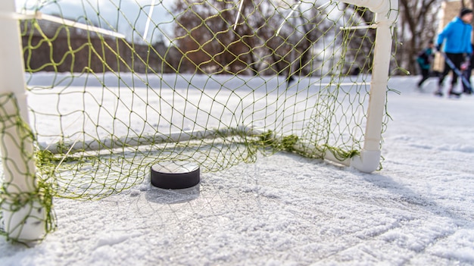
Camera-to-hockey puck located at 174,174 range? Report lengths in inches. approx. 22.9 inches
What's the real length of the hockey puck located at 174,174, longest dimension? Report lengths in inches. approx. 3.0 inches
